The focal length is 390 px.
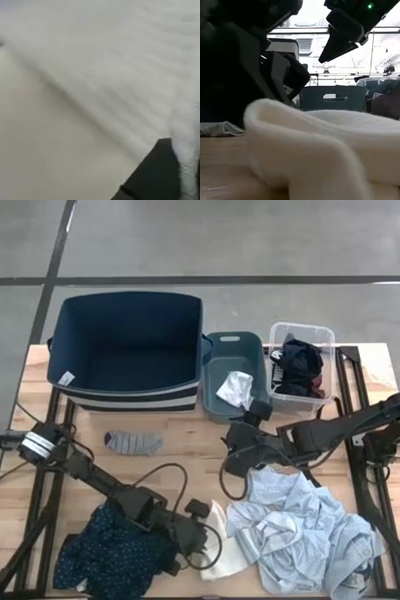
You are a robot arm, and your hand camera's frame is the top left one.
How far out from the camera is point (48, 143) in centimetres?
13.4

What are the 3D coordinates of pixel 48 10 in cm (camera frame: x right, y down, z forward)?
(-1.9, -3.4, 14.8)

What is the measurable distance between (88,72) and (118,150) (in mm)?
28

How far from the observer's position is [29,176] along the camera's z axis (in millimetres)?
132

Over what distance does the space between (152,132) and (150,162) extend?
2.7 cm

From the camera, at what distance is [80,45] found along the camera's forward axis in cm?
13.8

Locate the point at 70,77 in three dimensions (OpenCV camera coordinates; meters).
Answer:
(-0.010, -0.008, 0.134)

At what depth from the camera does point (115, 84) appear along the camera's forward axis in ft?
0.418

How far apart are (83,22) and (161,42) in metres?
0.031

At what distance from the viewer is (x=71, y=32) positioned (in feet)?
0.465

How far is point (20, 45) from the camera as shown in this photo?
14.3 cm

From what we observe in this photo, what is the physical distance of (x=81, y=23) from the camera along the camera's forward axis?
143 mm

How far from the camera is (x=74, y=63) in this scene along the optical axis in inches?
5.32

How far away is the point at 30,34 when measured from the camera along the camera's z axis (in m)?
0.145

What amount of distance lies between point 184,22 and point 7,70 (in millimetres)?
65

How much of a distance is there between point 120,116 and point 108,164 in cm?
1.6

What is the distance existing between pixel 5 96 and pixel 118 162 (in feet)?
0.152

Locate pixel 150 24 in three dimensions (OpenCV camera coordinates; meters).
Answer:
(0.018, -0.026, 0.134)
